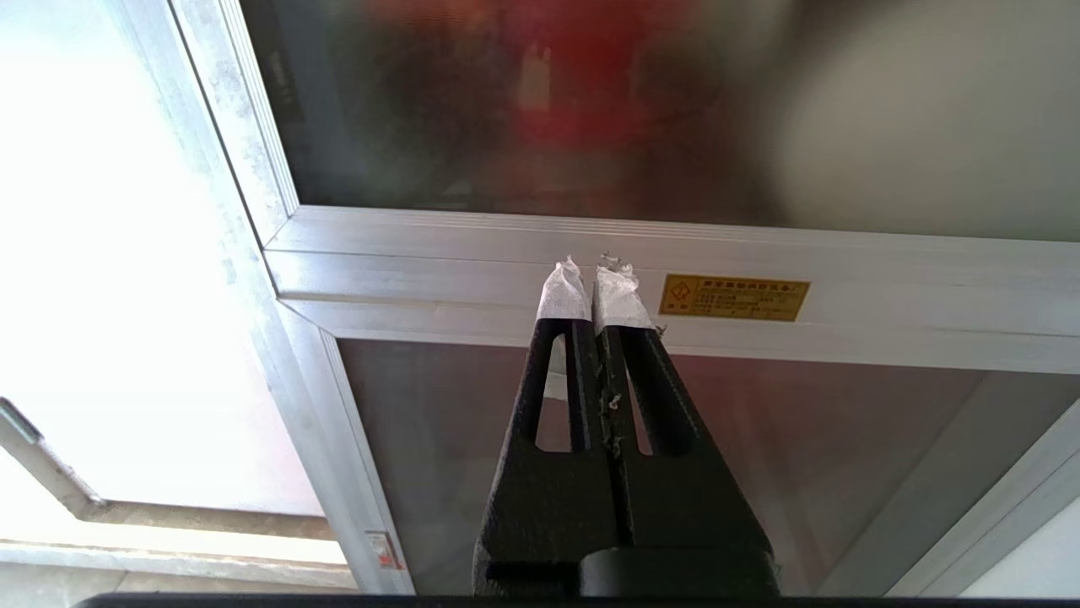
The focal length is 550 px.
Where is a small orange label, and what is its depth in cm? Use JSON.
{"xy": [731, 297], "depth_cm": 34.8}
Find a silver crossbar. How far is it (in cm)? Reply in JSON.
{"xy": [885, 278], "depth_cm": 33.5}
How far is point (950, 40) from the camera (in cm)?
25.9
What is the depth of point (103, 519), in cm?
102.2
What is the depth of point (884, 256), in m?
0.328
